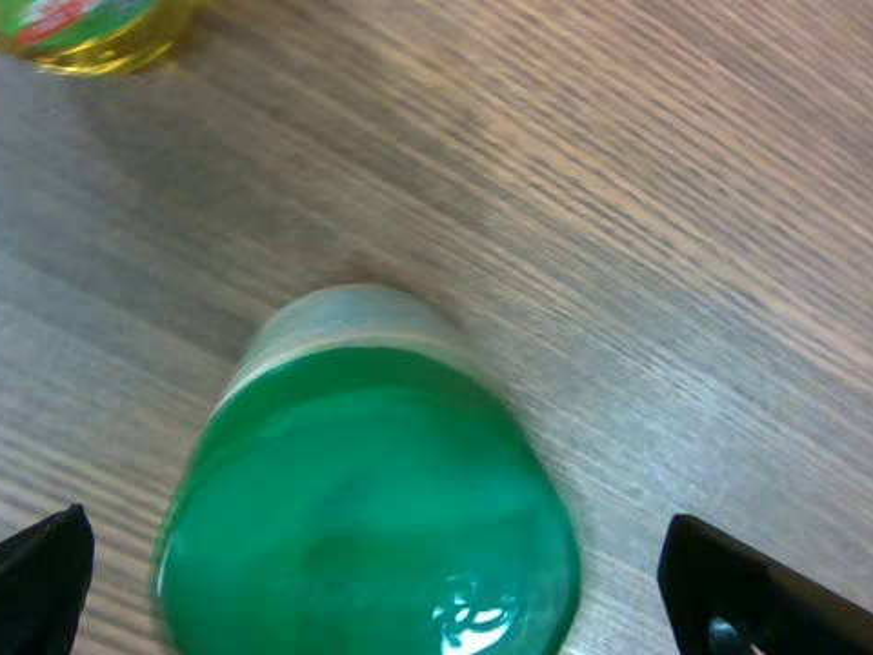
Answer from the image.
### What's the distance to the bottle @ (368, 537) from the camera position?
83 millimetres.

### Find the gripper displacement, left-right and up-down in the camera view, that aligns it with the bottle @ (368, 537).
Left 1 millimetre; up 10 millimetres.

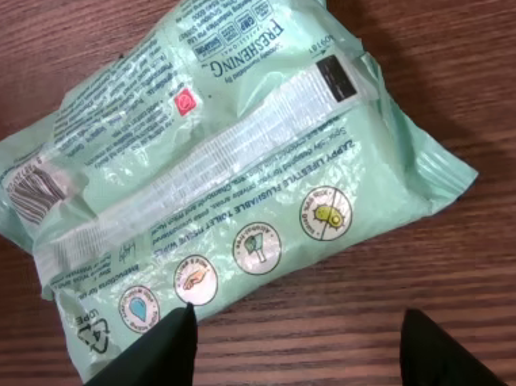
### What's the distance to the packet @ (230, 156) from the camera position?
107 millimetres.

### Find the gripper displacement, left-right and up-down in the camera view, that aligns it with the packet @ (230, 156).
Left 16 millimetres; up 29 millimetres.

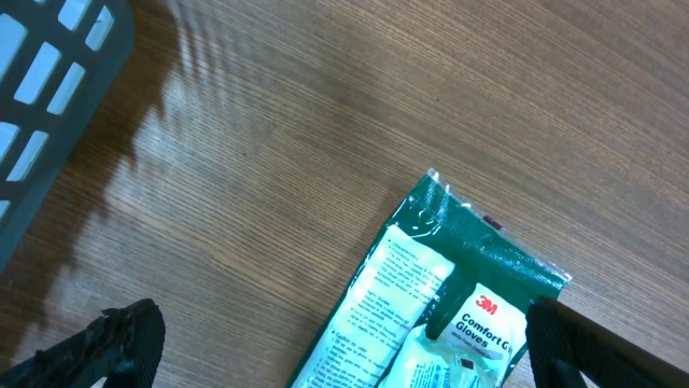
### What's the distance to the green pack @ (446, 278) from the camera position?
234 millimetres.

